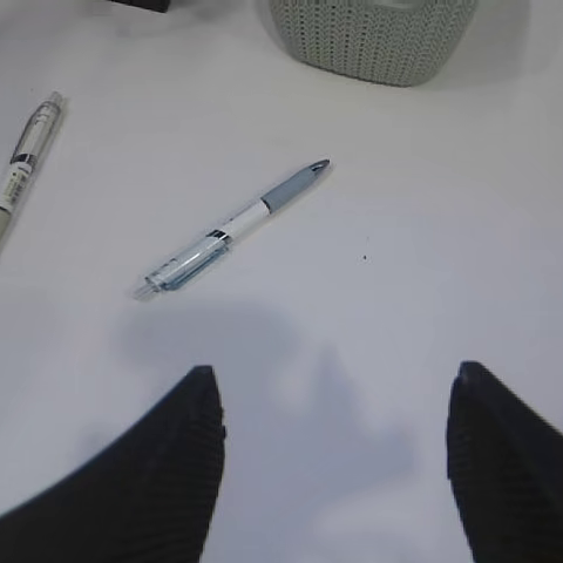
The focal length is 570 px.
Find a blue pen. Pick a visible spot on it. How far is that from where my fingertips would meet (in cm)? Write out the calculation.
Where the fingertips would meet: pixel (332, 379), depth ≈ 12.1 cm
Blue pen: pixel (233, 229), depth ≈ 34.5 cm
Forward = object depth - fingertip depth = 34.5 - 12.1 = 22.4 cm
Right of the fingertips ≈ -6.1 cm
Down from the fingertips ≈ -4.3 cm
Distance = √(forward² + right² + down²) = √(22.4² + (-6.1)² + (-4.3)²) = 23.6 cm
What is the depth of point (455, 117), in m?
0.413
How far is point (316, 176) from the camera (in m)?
0.372
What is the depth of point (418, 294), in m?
0.344
